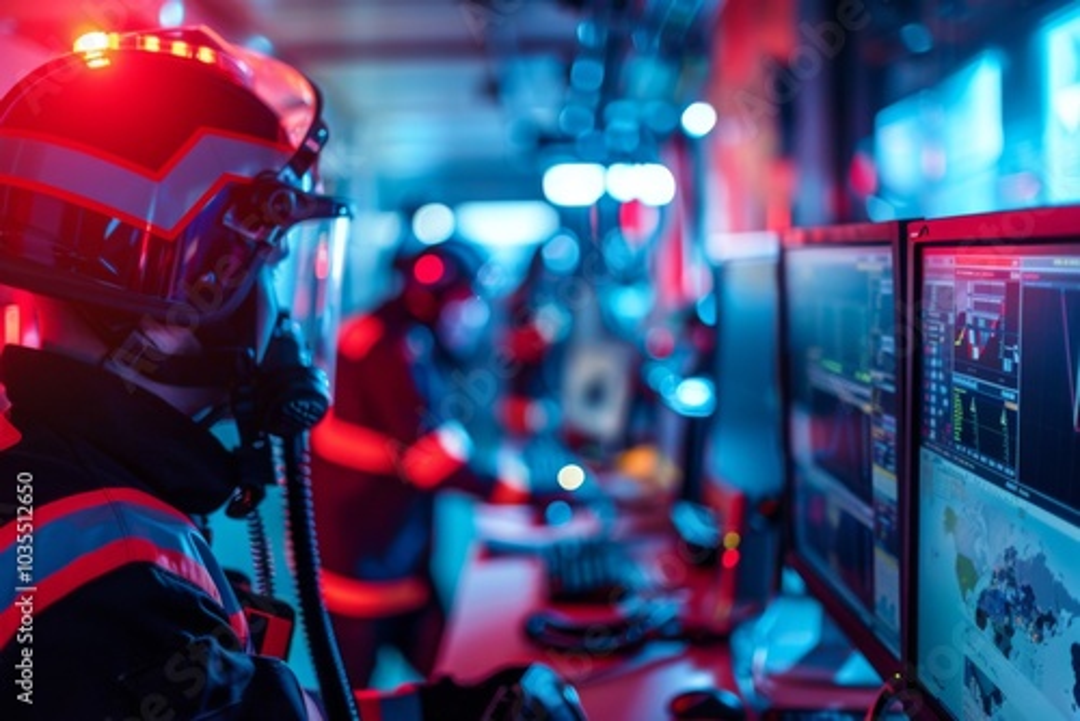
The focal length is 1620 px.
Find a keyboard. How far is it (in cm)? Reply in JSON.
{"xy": [588, 570], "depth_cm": 269.4}
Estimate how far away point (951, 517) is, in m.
1.612
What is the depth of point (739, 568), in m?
2.451
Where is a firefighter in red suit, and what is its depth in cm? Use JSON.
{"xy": [398, 456], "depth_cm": 322.0}
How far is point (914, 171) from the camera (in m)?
3.153
